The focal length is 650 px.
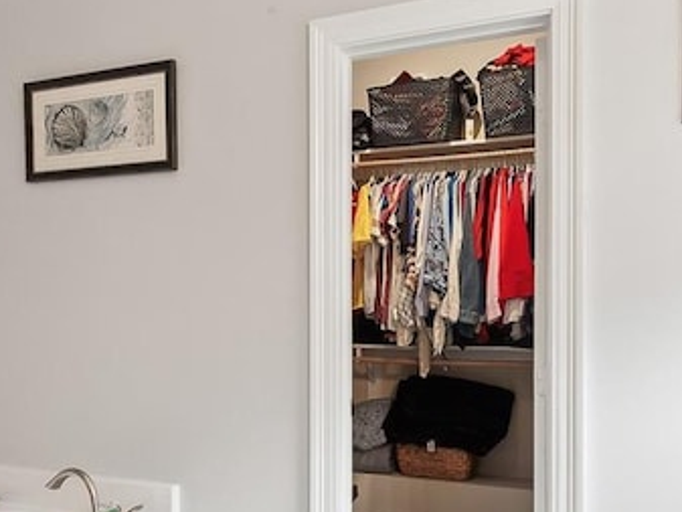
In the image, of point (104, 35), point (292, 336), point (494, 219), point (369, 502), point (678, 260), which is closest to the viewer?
point (678, 260)

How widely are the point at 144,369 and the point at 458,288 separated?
4.37 ft

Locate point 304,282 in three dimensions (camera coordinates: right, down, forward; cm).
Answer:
(-11, 8, 190)

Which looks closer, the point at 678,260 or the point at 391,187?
the point at 678,260

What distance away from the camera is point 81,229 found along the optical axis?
2220 mm

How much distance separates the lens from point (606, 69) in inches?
65.6

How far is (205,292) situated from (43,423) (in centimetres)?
81

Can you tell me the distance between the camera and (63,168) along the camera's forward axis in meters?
2.24

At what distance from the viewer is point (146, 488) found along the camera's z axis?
2.02 metres

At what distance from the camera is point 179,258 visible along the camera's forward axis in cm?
207

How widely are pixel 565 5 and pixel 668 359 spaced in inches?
35.9

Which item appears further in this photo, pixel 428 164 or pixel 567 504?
pixel 428 164

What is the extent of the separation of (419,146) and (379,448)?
5.02 ft

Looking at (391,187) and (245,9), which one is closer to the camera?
(245,9)

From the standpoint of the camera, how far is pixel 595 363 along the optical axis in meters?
1.61

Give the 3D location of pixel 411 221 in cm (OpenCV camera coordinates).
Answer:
(31, -14, 289)

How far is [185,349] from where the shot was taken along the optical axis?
2031 millimetres

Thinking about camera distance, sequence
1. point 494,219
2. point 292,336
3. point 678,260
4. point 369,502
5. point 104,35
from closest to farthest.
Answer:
point 678,260, point 292,336, point 104,35, point 494,219, point 369,502

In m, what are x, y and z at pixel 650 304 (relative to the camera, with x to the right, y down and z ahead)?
(0.75, 0.12, 1.58)

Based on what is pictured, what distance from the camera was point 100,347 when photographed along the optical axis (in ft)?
7.07

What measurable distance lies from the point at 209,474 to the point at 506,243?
4.84 ft

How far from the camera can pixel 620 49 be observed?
1.66 m

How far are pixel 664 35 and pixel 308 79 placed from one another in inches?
36.4
